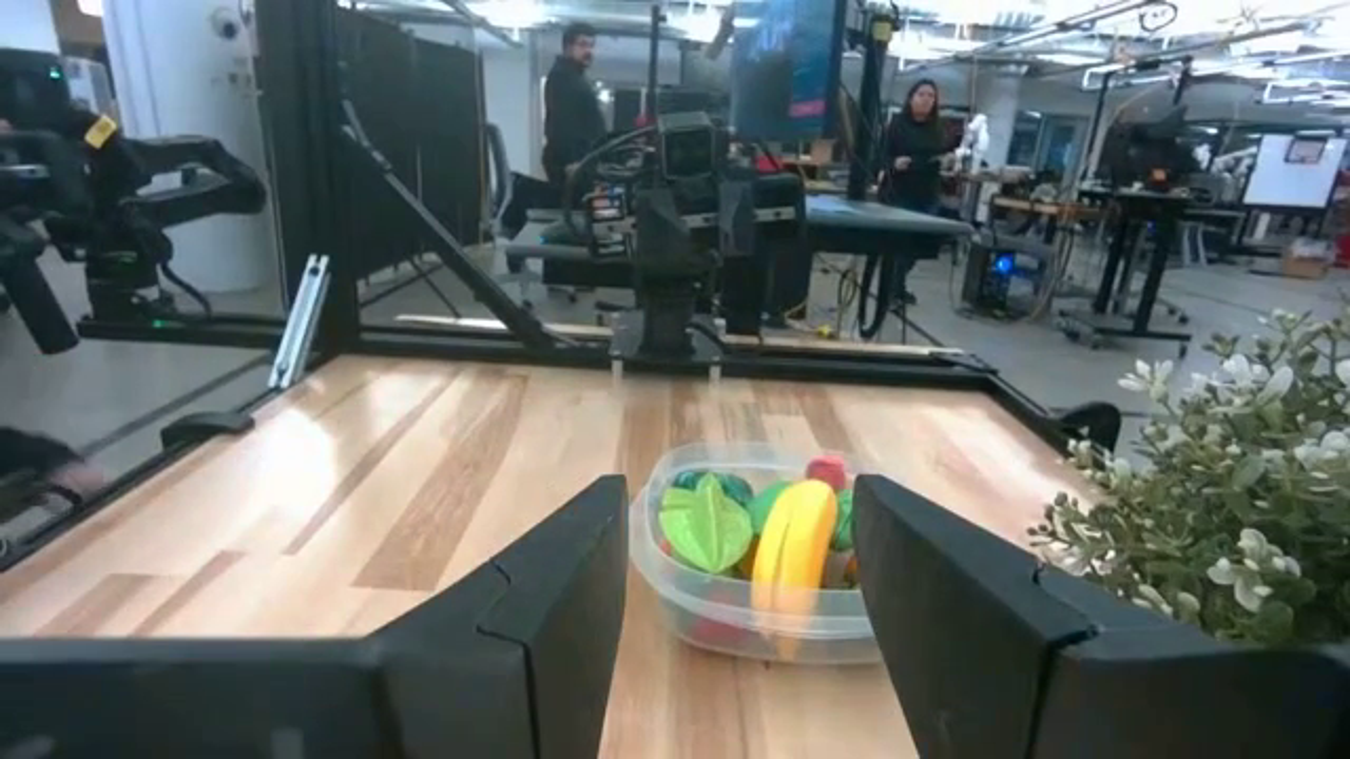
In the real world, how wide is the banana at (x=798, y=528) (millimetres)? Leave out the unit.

33

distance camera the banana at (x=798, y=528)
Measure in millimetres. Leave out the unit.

342

